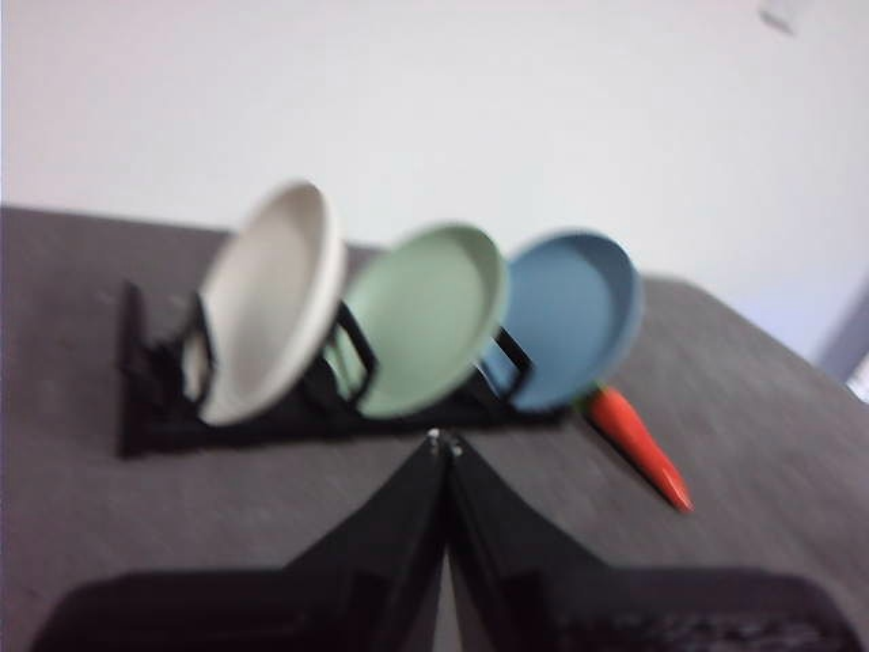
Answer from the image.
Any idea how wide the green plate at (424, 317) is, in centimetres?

About 18.5 centimetres

